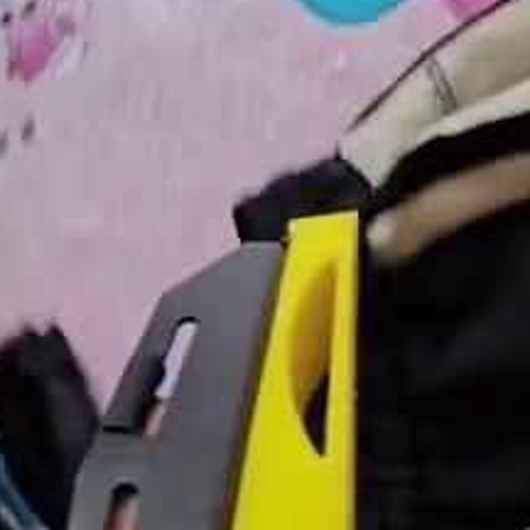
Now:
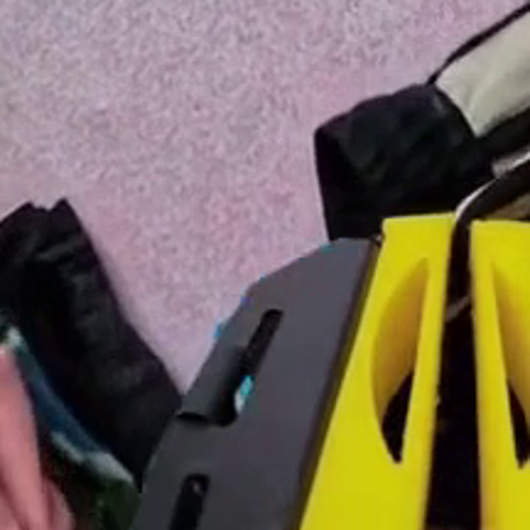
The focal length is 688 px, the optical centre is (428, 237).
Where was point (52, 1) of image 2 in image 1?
[47, 150]
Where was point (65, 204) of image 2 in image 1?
[56, 327]
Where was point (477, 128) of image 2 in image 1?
[374, 183]
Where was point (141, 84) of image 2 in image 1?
[112, 207]
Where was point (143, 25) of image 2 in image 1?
[113, 156]
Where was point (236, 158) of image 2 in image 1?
[187, 259]
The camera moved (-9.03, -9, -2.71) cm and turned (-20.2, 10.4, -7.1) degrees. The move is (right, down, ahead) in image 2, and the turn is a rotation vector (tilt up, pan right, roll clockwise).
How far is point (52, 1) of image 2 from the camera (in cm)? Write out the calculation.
Same point in image 1: (47, 150)
Lens distortion: too large to triangulate
Depth by eye ≈ 33.7 cm
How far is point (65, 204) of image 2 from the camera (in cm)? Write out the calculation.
Same point in image 1: (56, 327)
Lens distortion: too large to triangulate
Depth by eye ≈ 36.0 cm
